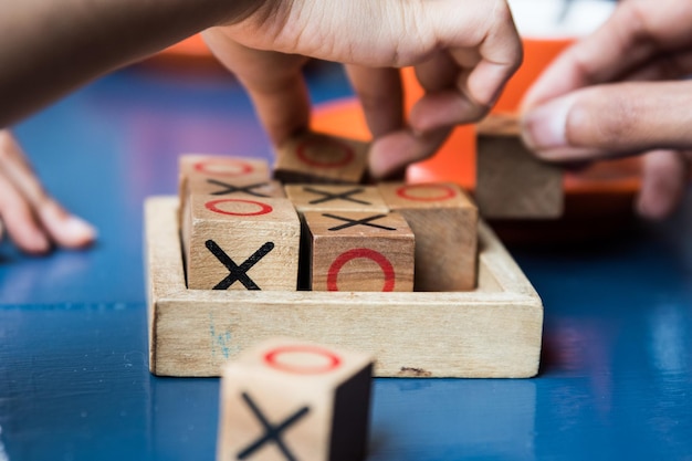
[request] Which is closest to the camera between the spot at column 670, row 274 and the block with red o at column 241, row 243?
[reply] the block with red o at column 241, row 243
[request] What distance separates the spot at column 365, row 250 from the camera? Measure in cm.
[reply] ~37.7 cm
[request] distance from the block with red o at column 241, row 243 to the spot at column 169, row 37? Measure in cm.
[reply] ~6.4 cm
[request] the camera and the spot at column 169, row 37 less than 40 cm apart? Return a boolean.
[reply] true
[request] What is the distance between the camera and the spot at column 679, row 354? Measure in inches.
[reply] ~15.9 in
